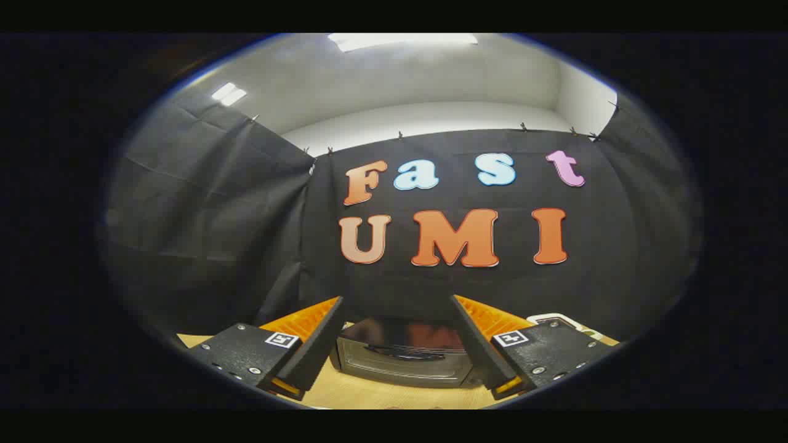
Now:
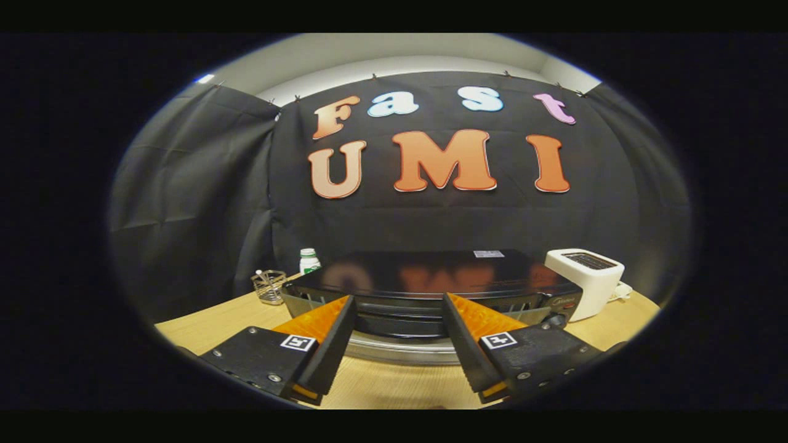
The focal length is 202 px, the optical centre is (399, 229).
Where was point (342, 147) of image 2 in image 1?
[370, 219]
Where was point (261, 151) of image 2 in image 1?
[296, 206]
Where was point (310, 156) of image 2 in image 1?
[341, 221]
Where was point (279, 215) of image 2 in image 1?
[308, 267]
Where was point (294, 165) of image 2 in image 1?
[326, 226]
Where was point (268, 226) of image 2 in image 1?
[296, 275]
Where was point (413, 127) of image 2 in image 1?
[432, 204]
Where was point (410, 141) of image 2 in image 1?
[429, 220]
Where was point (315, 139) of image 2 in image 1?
[346, 205]
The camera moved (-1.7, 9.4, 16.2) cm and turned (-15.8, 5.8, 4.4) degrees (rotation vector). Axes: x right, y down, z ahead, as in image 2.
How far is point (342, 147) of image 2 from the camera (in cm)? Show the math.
Same point in image 1: (370, 219)
Lens distortion: too large to triangulate
Estimated depth ≈ 81.4 cm
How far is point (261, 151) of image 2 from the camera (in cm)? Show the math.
Same point in image 1: (296, 206)
Lens distortion: too large to triangulate
Estimated depth ≈ 85.9 cm
